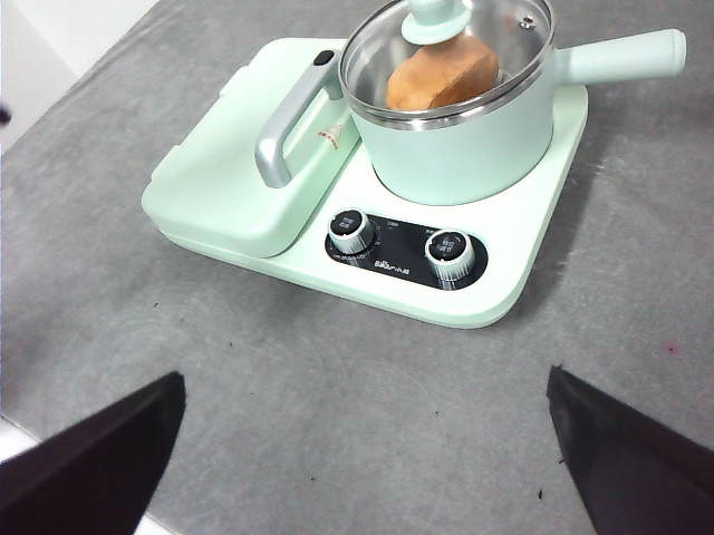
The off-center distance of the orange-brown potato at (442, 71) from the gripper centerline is 2.1 inches right.
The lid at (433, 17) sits 11.7 inches from the gripper's fingertips.
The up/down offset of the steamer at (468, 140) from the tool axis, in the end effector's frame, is 1.1 inches up.
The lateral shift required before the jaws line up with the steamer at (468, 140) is 2.7 inches right.
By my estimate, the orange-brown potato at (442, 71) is 14.2 inches from the camera.
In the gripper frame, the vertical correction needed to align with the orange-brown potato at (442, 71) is 2.8 inches up.
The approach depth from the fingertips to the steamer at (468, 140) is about 9.7 inches.
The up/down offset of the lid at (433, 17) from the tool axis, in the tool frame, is 4.1 inches up.
